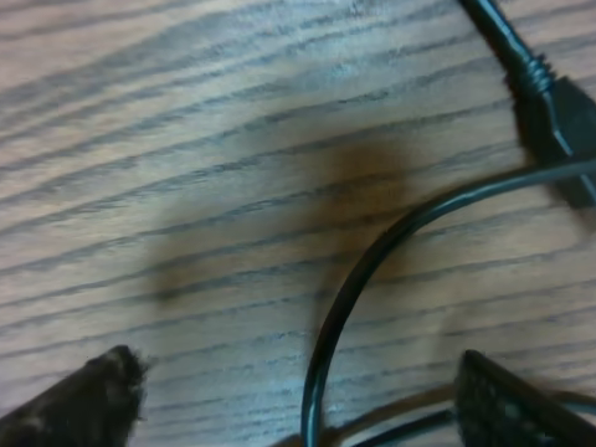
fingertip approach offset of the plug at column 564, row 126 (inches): 1
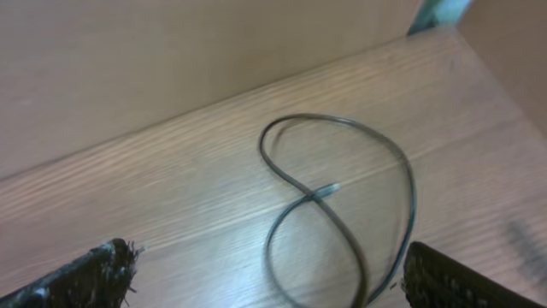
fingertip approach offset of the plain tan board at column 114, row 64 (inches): 8
